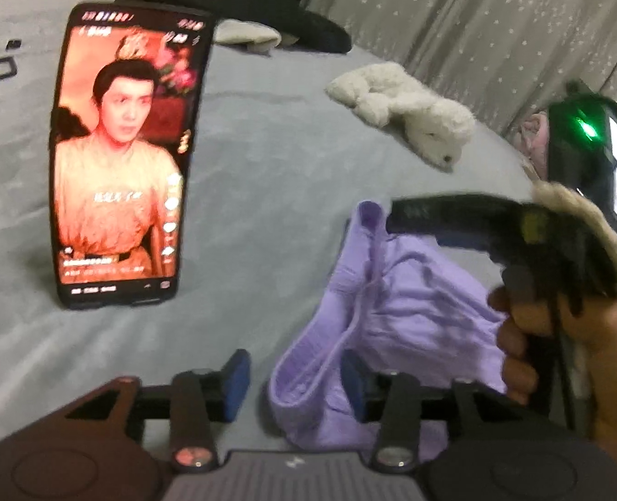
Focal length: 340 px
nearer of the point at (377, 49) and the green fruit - Not in this picture
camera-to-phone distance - 15.0 cm
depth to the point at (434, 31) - 186.7 cm
